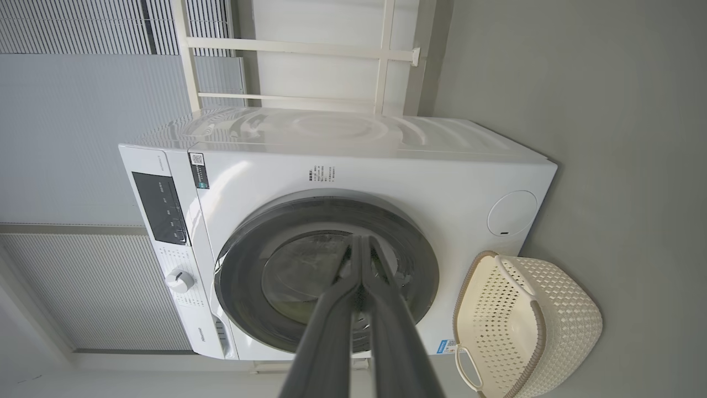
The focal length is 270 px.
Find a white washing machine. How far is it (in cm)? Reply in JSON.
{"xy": [261, 183], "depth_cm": 46.3}
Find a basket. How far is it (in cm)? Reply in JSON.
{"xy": [514, 335], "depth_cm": 60.4}
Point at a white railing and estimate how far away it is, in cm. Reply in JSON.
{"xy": [384, 54], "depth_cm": 106.2}
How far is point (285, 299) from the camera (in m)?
0.621
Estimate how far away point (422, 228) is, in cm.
52.9
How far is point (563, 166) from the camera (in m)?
0.492
